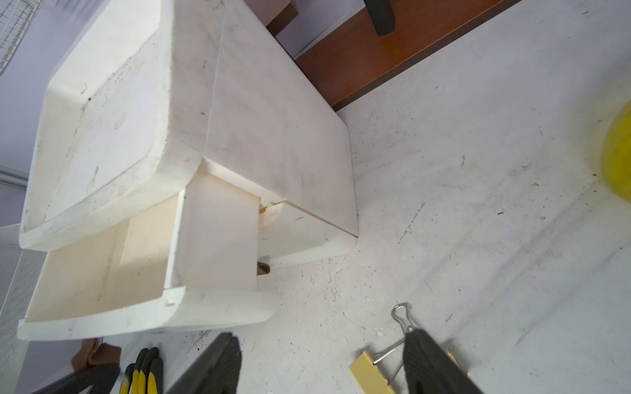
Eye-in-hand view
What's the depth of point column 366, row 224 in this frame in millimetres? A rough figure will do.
338
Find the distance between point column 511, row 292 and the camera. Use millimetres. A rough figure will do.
238
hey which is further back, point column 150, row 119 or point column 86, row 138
point column 86, row 138
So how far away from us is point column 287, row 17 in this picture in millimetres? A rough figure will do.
298
